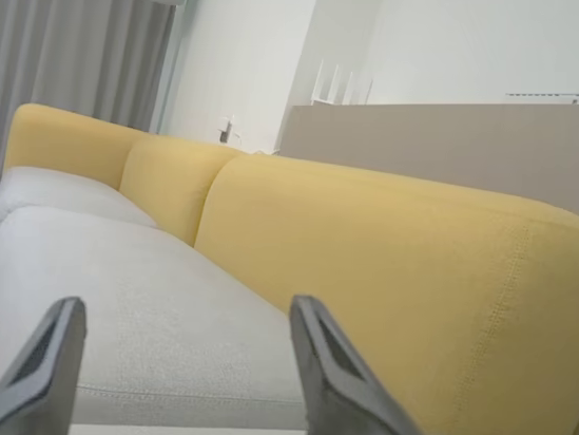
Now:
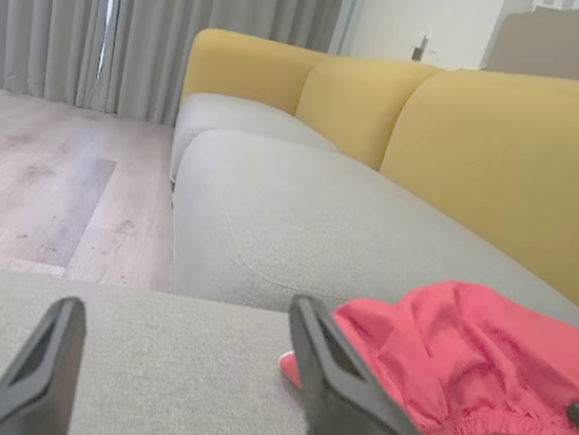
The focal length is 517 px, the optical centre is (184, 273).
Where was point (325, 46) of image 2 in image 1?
[145, 124]
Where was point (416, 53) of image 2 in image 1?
[222, 136]
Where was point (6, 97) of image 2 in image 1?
out of view
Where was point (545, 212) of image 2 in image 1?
[329, 284]
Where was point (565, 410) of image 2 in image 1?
moved
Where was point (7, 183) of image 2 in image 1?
out of view
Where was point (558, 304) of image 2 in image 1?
hidden
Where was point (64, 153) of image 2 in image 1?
out of view
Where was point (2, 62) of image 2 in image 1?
out of view
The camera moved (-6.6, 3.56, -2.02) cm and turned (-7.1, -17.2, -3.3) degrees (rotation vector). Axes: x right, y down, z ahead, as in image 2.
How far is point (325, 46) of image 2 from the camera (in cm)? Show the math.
Match in image 1: (145, 124)
Lens distortion: small
With the camera's turn undone = (145, 124) rotated by (7.1, 17.2, 3.3) degrees = (316, 49)
Disparity in x = 316 − 325 = -9 px, too small to triangulate
Depth by eye ≈ 340.8 cm
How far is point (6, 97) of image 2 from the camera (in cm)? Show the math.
Match in image 1: out of view, so can't triangulate
Depth by eye ≈ 320.5 cm
